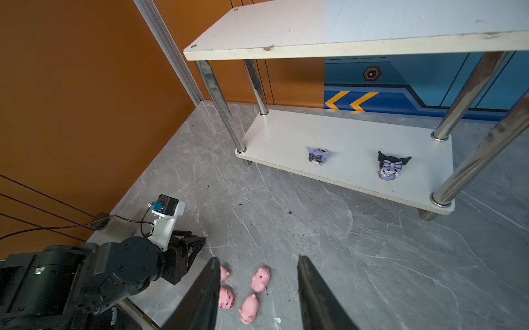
Right now, the figurine at x=392, y=164 is 37.1 centimetres from the gripper tips.
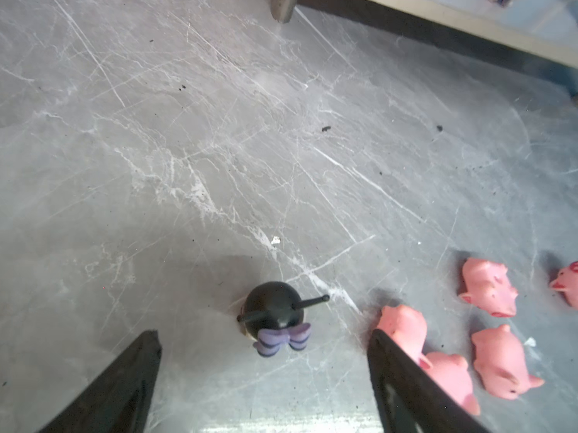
Right now, the pig at x=500, y=364 is 21.5 centimetres from the gripper tips.
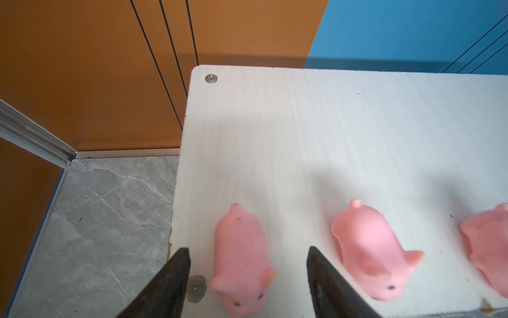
Right now, the small pink soft-looking pig at x=246, y=274 is 1.1 centimetres from the gripper tips.
